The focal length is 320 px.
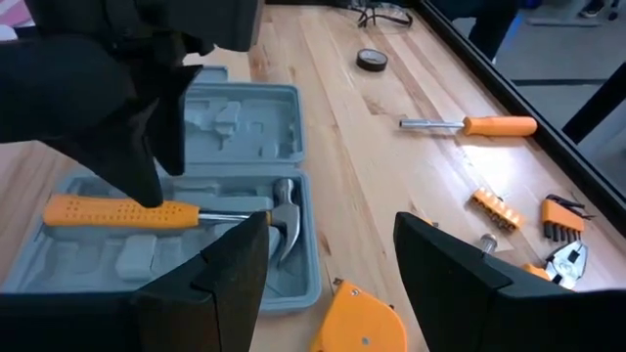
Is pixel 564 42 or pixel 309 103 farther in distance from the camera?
pixel 564 42

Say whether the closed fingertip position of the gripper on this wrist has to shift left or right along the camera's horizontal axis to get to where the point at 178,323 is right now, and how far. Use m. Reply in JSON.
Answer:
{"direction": "left", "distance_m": 0.029}

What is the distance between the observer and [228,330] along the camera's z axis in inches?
2.60

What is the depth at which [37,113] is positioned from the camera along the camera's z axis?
0.316 feet

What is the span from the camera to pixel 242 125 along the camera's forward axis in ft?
1.11

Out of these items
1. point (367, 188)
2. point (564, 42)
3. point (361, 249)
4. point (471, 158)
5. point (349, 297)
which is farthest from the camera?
point (564, 42)

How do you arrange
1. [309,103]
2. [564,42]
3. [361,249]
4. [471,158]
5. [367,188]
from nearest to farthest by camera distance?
[361,249] → [367,188] → [471,158] → [309,103] → [564,42]

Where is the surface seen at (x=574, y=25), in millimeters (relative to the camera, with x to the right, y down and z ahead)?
(2234, -1264, 2683)

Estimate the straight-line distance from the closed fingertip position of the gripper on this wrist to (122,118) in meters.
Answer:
0.12

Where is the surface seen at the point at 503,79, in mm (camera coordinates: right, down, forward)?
(269, -134, 445)

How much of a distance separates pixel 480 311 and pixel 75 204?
0.888ft

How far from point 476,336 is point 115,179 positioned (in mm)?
183

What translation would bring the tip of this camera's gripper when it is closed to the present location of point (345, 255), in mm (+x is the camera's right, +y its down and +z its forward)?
(18, 48, 156)

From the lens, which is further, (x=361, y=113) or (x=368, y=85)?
(x=368, y=85)

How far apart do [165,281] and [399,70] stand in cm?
46.6

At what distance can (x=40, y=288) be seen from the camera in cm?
21.1

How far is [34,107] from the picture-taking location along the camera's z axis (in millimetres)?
95

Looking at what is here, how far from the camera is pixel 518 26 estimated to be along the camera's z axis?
100.49 inches

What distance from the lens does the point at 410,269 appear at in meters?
0.09

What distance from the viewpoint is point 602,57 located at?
7.653 ft

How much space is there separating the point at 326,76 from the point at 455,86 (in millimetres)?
186

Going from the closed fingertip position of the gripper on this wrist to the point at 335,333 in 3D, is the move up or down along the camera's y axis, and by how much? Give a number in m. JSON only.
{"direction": "down", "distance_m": 0.084}

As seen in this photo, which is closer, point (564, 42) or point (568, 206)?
point (568, 206)

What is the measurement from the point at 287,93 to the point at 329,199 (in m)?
0.14

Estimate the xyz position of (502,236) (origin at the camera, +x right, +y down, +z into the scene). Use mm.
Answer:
(176, 56, 293)

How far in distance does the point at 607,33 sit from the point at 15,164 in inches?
149.24

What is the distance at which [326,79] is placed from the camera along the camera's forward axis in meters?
0.43
